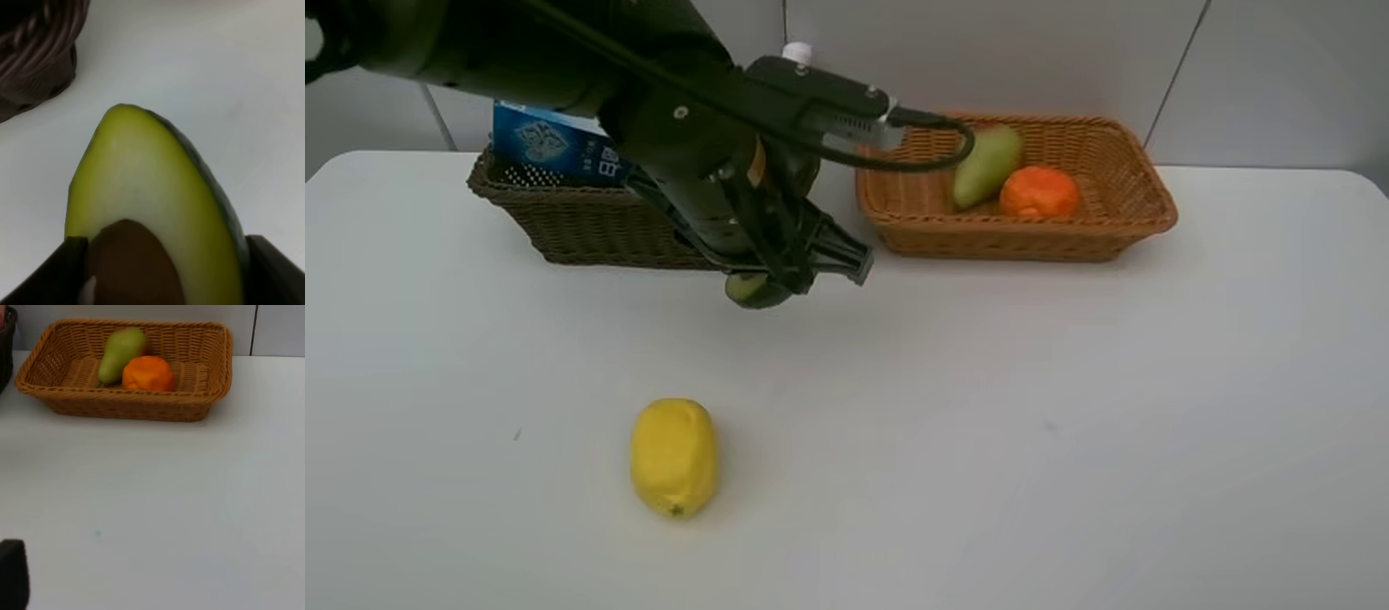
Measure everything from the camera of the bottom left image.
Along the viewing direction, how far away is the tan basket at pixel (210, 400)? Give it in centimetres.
49.4 cm
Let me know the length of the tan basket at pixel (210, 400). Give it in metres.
0.295 m
